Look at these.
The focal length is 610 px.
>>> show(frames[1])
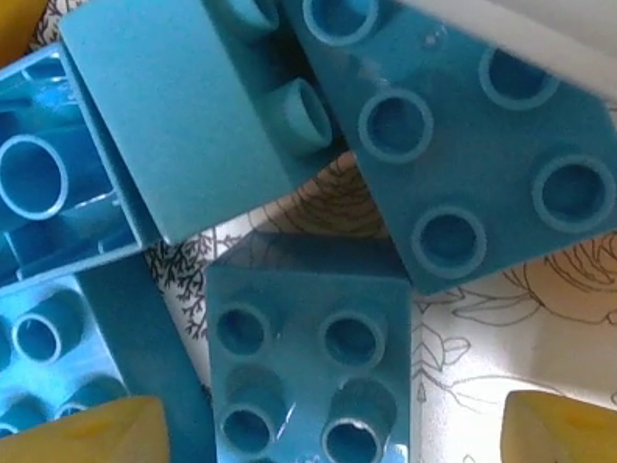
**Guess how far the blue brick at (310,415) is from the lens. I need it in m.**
0.09

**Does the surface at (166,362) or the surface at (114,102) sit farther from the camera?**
surface at (166,362)

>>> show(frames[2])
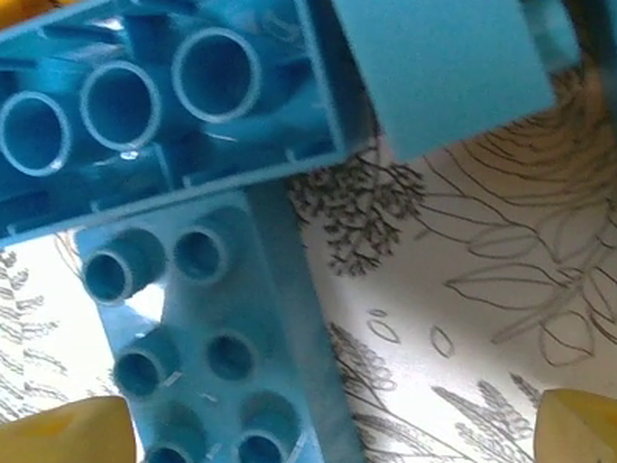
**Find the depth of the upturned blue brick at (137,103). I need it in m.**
0.10

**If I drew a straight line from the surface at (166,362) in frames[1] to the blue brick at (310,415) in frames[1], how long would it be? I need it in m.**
0.03

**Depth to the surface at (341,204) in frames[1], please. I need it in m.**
0.10

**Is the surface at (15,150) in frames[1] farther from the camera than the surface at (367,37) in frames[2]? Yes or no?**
yes

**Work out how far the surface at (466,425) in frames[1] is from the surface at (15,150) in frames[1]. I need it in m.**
0.09

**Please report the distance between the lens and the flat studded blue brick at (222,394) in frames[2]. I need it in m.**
0.10

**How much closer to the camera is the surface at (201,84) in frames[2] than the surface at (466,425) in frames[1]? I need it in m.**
0.02

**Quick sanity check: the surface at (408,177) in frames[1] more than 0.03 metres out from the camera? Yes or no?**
yes

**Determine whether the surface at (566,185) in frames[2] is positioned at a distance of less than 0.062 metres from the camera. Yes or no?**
no

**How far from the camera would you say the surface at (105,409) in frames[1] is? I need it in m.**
0.09

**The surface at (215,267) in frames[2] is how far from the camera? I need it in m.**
0.09

